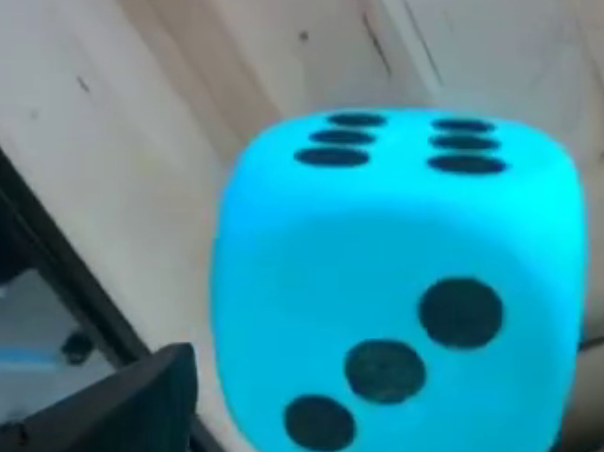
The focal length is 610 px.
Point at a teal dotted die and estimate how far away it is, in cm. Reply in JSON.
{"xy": [396, 304], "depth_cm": 12.4}
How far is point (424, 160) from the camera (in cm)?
13.0
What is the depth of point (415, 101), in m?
0.184
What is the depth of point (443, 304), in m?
0.122
